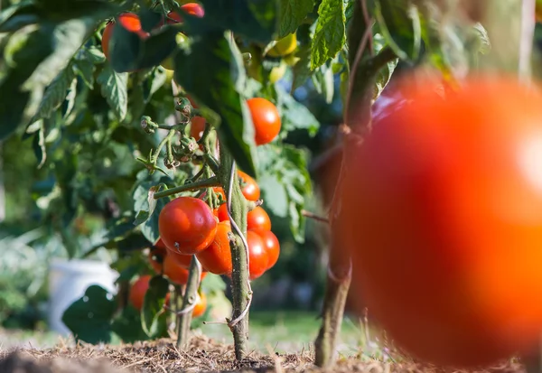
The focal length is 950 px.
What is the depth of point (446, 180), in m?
0.831
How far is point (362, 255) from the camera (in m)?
0.867
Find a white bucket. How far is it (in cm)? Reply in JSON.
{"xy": [74, 286], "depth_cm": 364.7}
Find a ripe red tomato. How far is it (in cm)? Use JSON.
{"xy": [187, 225], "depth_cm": 112.7}
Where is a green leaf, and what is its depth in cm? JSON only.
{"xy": [221, 92], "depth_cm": 87.4}
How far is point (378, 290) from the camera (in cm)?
86.3
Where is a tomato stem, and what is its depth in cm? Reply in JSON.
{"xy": [237, 253], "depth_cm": 111.6}
